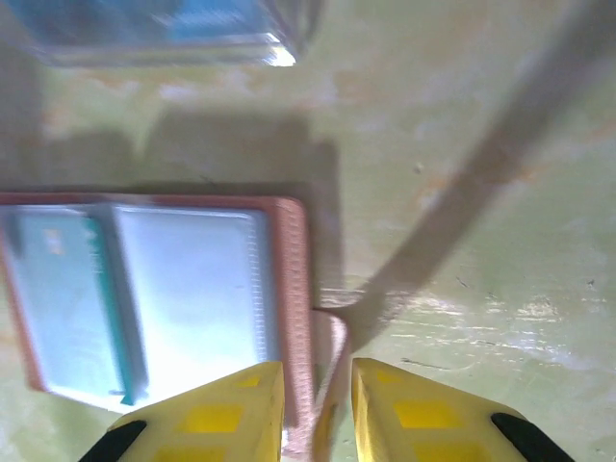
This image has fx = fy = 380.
Compared with the spot at pixel <166, 236>, is the spot at pixel <599, 194> closer to the camera? Write 1 for yes and 0 for no.
1
Give me the depth of the spot at pixel <225, 364>.
13.8 centimeters
Work out how far the spot at pixel <521, 48> is from the camera's viewpoint.
9.2 centimeters
Checking: how far is the spot at pixel <20, 289> from my camera right now?
17.2 centimeters
